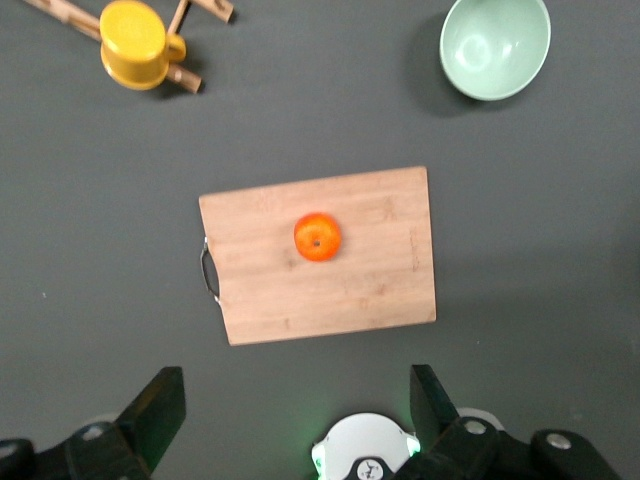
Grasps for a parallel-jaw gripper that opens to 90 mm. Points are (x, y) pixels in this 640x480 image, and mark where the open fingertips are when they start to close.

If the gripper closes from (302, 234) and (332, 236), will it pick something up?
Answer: No

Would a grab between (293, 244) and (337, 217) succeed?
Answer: Yes

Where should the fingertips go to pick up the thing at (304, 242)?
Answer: [[287, 232], [346, 238]]

